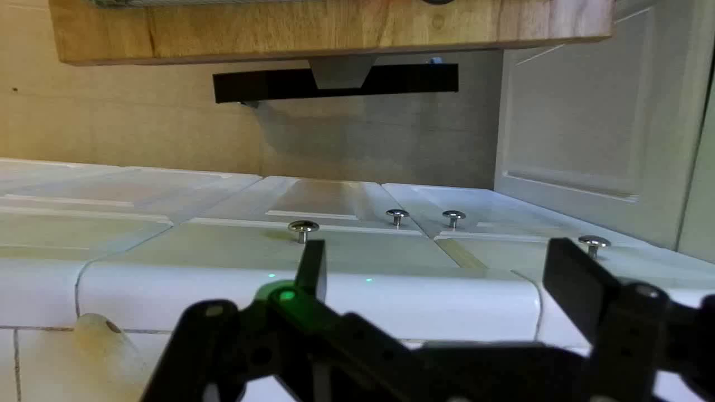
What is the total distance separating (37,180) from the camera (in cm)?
67.2

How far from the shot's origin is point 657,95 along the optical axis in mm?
577

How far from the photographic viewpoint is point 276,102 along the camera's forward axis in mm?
1152

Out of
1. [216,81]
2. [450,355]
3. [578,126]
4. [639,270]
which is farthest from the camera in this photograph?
[216,81]

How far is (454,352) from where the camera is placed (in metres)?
0.10

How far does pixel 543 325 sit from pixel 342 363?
250mm

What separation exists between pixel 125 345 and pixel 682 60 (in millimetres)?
693

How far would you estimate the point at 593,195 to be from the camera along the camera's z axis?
70.2cm

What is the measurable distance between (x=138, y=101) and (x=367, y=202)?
2.571ft

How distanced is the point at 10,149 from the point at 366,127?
0.97 m

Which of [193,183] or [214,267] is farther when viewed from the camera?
[193,183]

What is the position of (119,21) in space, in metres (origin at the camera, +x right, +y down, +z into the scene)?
(-0.252, -0.190, 0.428)

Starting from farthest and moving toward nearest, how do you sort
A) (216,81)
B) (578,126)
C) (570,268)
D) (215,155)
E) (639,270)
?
(215,155) > (216,81) > (578,126) > (639,270) > (570,268)

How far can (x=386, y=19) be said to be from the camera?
0.45 meters

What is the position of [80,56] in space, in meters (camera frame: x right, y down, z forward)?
(-0.294, -0.154, 0.431)

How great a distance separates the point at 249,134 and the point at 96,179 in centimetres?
47.1

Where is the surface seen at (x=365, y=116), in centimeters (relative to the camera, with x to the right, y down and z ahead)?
(1.4, -25.1, 118.0)

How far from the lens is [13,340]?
10.53 inches

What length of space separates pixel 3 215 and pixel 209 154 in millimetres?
757

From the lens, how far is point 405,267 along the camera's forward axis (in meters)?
0.33

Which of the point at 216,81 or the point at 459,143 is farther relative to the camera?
the point at 459,143

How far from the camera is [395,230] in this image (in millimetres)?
496

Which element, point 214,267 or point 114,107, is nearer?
point 214,267
